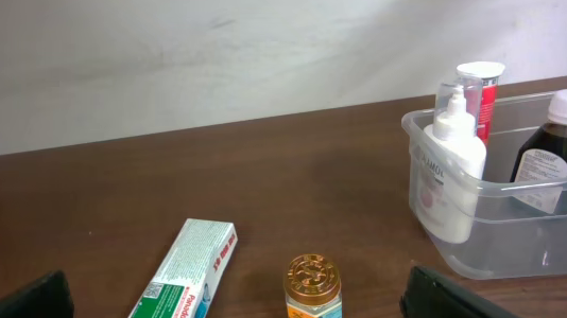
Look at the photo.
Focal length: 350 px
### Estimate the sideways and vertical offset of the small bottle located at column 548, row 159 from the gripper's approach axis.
right 21.5 centimeters and down 2.9 centimeters

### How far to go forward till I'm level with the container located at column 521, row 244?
12.9 centimeters

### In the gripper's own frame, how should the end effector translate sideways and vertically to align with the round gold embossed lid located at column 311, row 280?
right 4.9 centimeters and down 10.4 centimeters

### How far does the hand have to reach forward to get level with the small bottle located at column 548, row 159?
14.6 centimeters

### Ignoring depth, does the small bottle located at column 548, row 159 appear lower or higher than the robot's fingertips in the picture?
higher

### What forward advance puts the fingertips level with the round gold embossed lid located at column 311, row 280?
10.8 centimeters

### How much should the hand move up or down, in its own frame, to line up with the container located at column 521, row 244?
down 9.0 centimeters

